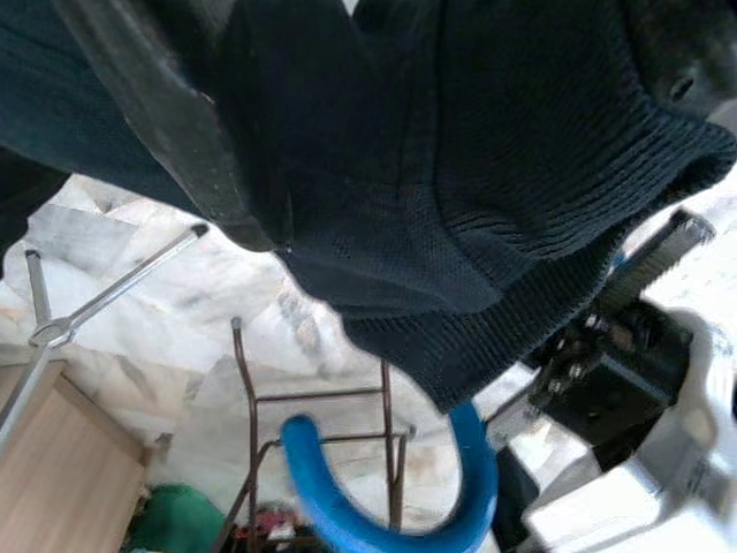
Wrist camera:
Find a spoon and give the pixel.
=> I don't see a spoon.
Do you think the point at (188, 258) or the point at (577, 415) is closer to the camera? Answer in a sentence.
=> Of the point at (188, 258) and the point at (577, 415), nearest the camera position is the point at (577, 415).
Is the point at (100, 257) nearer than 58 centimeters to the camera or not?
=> no
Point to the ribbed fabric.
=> (484, 207)
